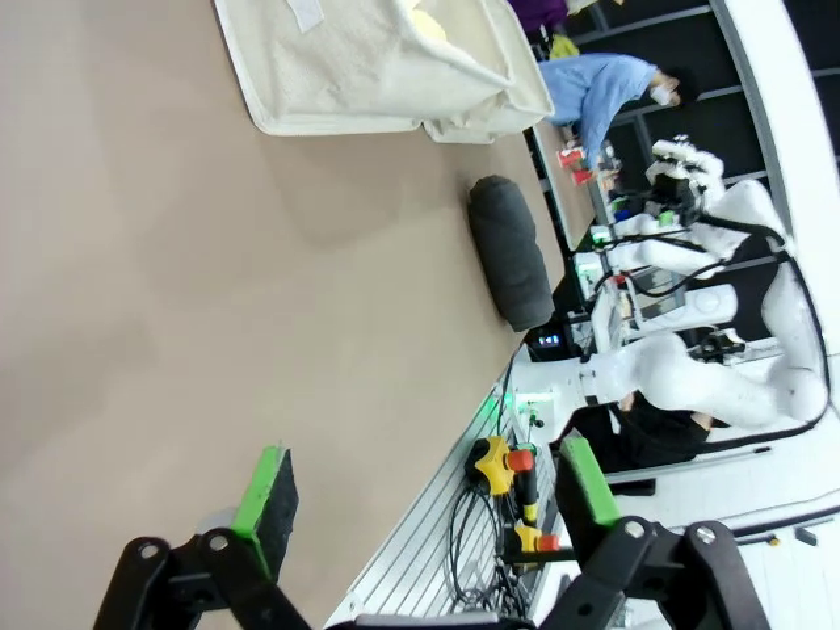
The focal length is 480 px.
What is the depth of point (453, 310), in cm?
53.2
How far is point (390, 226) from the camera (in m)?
0.450
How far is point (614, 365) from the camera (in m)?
0.942
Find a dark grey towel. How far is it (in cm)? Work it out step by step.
Location: (512, 251)
Edge pixels: (486, 178), (533, 327)
Span in pixels = sqrt((533 - 486)^2 + (327 - 178)^2) = 156 px
True span: about 21.0 cm
Depth = focal length * true span / span in pixels = 480 * 21.0 / 156 = 64.6 cm
